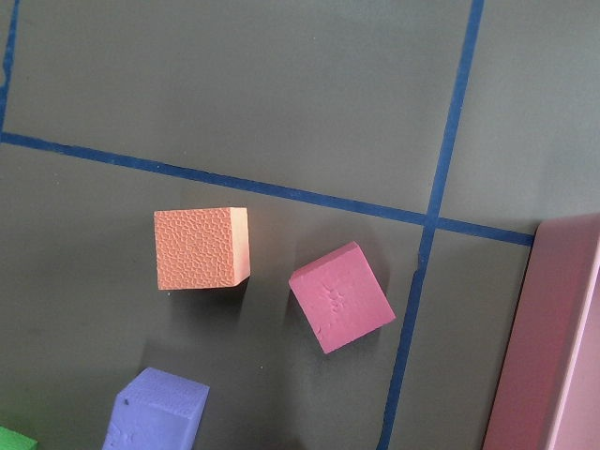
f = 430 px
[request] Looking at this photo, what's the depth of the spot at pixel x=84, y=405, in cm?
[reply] It's 40.1 centimetres away.
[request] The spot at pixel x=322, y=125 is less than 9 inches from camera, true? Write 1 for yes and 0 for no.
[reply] 0
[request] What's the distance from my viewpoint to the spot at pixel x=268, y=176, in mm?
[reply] I'd say 383 millimetres.
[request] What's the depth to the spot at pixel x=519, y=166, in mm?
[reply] It's roughly 370 millimetres from the lens.
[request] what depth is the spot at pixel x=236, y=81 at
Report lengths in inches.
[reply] It's about 15.0 inches away.
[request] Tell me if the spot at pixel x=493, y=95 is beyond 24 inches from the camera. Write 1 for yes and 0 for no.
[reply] 0
